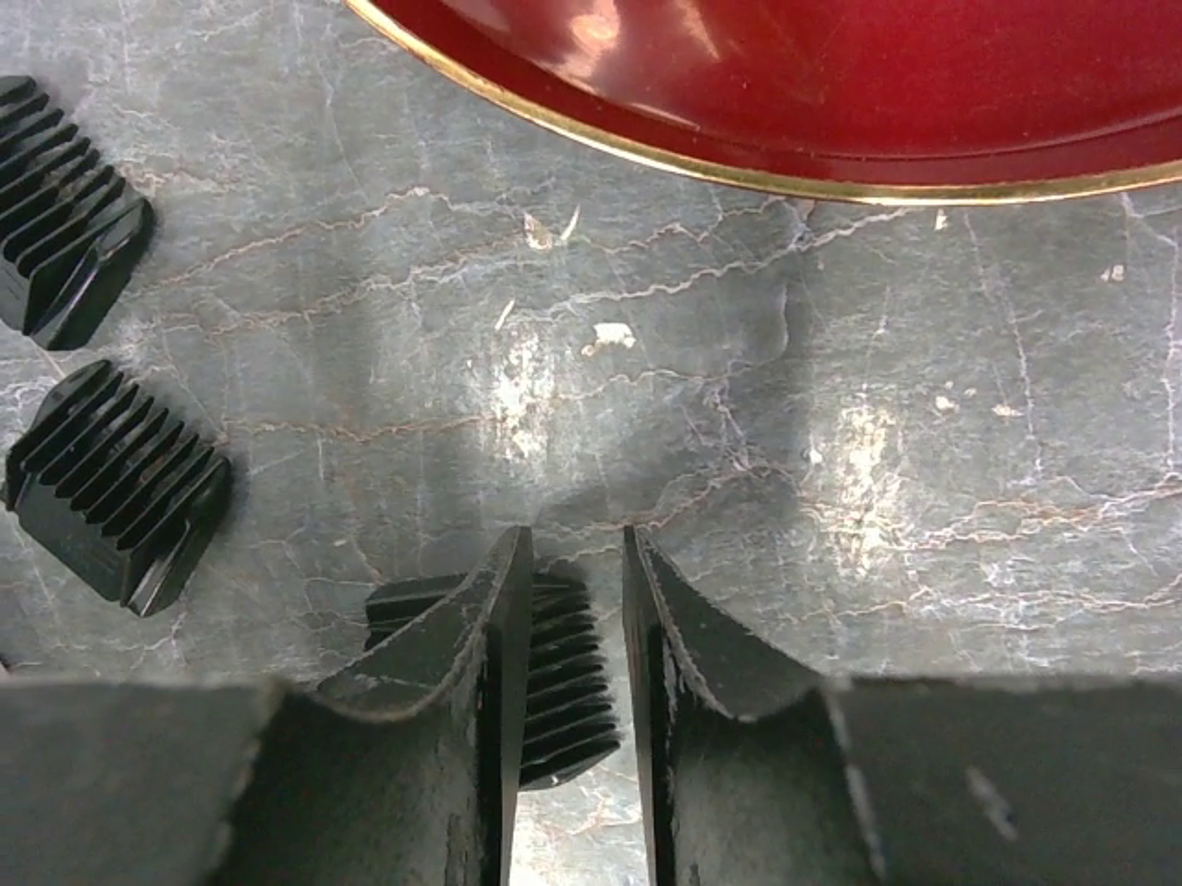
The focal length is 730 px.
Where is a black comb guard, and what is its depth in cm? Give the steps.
Pixel: (76, 226)
Opposite edges: (76, 126), (76, 347)
Span in the image = 347 - 126 = 221 px
Physical span ≈ 5.0 cm
Depth = focal length × physical span / span in the image = 730 × 5.0 / 221 = 16.5 cm
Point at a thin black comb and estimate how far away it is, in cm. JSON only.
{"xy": [573, 728], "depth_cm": 15.5}
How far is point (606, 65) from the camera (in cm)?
12.9
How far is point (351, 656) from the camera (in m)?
0.174
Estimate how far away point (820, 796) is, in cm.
4.4
